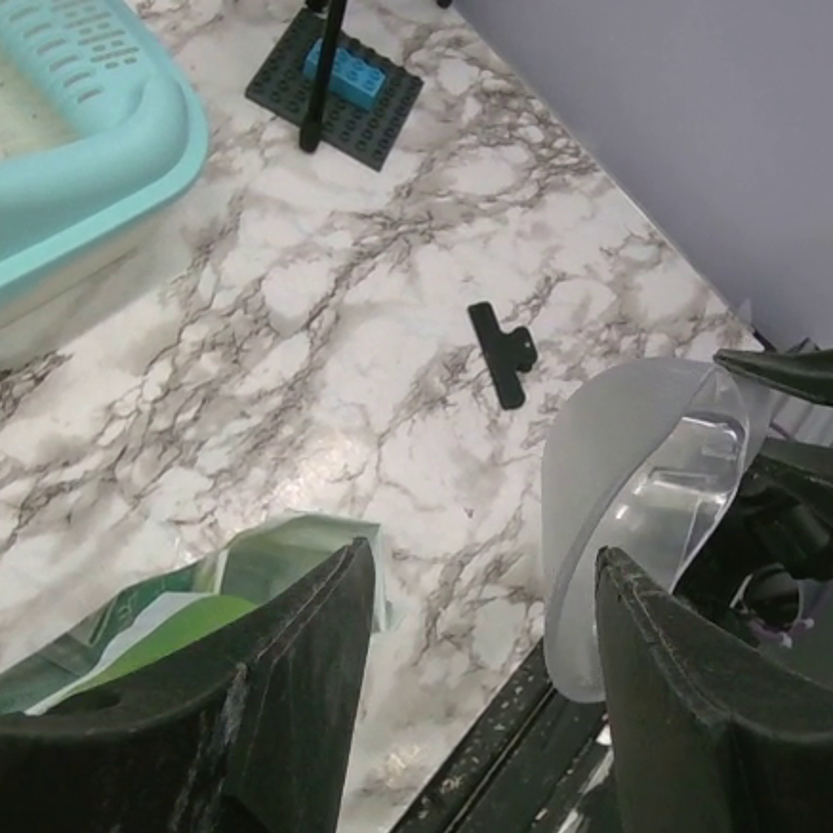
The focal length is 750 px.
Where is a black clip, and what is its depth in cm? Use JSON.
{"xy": [511, 353], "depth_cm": 65.5}
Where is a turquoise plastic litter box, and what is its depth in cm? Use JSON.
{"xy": [79, 119], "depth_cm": 46.3}
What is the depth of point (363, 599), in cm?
13.2
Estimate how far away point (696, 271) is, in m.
0.864
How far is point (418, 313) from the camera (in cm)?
63.8
